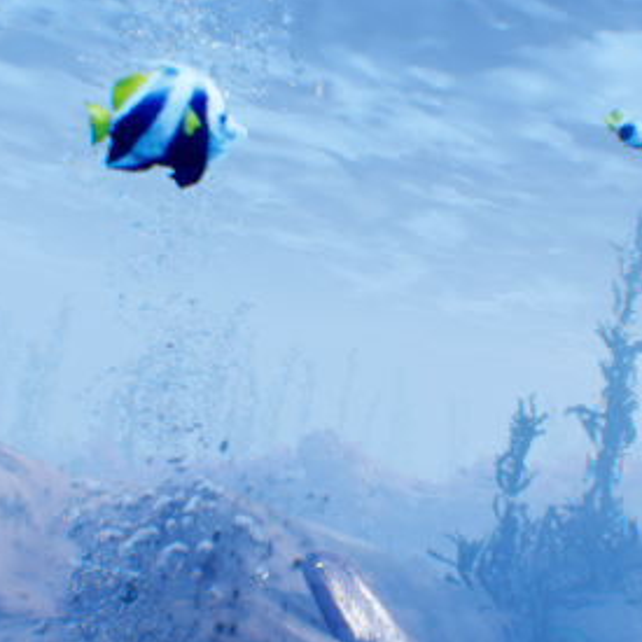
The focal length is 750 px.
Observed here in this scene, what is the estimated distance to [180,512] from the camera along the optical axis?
1010cm

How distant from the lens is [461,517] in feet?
73.5

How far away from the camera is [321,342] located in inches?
3129

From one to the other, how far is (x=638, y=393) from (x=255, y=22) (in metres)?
67.3

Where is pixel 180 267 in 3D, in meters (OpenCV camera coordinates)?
(-9.26, -3.58, 50.91)

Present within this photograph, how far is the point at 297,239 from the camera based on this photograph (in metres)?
37.3

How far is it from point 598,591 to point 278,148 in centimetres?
1797

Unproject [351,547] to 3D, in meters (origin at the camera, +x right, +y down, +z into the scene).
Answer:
(0.50, 3.48, 11.41)

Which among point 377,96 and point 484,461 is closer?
point 377,96

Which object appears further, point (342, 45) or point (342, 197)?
point (342, 197)

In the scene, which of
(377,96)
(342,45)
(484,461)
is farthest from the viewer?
(484,461)

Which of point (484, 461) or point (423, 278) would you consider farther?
point (423, 278)

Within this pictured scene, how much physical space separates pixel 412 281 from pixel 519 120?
22.3m

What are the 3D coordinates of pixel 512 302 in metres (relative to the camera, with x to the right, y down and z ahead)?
(11.14, -1.05, 42.51)

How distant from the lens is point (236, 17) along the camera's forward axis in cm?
1758

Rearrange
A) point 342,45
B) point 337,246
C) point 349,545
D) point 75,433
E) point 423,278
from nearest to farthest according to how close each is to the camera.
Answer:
point 349,545 < point 342,45 < point 337,246 < point 423,278 < point 75,433

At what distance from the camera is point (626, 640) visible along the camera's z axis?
1107 centimetres

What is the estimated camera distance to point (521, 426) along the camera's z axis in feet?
40.6

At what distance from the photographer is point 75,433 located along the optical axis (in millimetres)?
61695

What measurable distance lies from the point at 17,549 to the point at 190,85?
25.1ft

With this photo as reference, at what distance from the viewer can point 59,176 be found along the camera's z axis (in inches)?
1342

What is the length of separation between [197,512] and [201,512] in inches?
2.5

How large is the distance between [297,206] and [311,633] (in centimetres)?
2630
